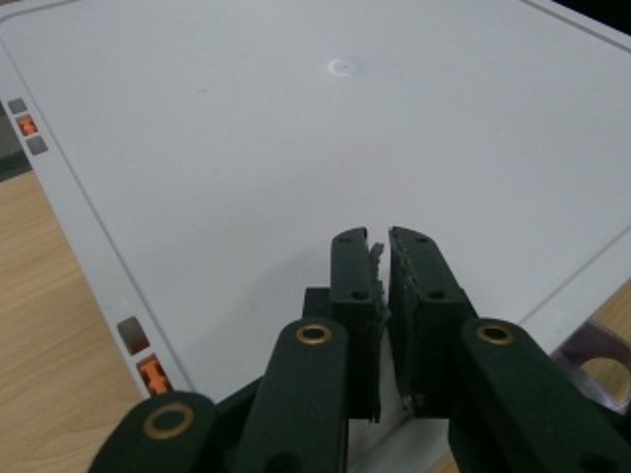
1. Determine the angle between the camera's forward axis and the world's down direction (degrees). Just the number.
39
